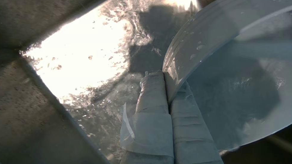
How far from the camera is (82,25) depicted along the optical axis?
389mm

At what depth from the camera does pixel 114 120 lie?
0.430 metres

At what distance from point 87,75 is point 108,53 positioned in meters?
0.064

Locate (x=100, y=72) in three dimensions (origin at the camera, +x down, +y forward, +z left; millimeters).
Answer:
(-21, 412, 97)

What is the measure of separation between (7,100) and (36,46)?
134mm

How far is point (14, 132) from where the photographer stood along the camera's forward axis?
25.4cm

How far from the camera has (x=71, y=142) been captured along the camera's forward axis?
0.352 metres

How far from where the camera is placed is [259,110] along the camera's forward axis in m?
0.162

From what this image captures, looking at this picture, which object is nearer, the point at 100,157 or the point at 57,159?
the point at 57,159

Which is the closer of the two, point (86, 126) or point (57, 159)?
point (57, 159)

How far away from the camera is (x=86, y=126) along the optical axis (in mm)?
411

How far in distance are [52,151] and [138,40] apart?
0.876ft

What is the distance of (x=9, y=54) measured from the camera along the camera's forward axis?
333 millimetres

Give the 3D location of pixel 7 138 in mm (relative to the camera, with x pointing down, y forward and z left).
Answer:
(71, 240, 176)

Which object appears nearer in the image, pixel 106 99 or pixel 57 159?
pixel 57 159

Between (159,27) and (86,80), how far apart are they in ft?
0.637

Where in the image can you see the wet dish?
(238,70)

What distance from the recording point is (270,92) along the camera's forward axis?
159mm
